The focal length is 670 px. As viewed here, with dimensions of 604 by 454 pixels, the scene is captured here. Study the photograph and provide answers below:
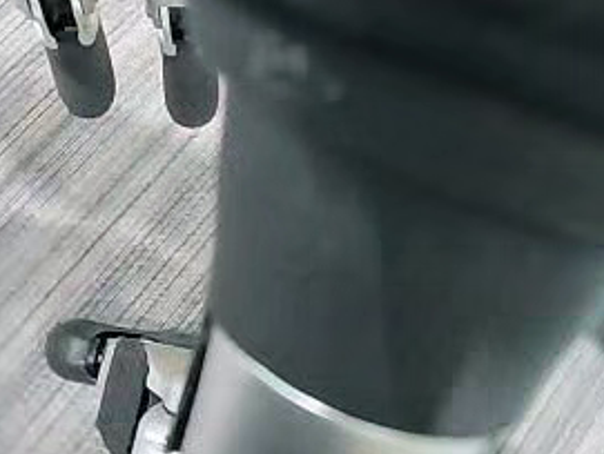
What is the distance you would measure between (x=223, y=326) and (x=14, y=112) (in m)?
0.566

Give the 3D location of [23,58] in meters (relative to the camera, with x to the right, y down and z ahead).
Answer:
(-0.246, -0.148, 0.566)

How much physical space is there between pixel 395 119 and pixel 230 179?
1.6 centimetres

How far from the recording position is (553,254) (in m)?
0.054

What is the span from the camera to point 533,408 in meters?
0.642

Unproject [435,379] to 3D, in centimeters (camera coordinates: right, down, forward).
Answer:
(1.1, 1.3, 5.6)

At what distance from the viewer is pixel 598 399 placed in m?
0.658

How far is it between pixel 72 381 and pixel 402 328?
0.548 m

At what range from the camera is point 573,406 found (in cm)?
65.3

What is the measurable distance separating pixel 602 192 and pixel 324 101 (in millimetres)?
24

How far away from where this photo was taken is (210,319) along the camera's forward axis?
60mm

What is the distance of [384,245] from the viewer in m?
0.050

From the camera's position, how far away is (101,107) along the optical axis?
16.7 centimetres

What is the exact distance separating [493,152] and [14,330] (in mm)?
561

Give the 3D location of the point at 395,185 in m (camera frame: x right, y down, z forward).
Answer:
(0.007, -0.003, 0.048)

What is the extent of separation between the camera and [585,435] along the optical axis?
652mm

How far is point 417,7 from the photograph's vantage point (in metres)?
0.047
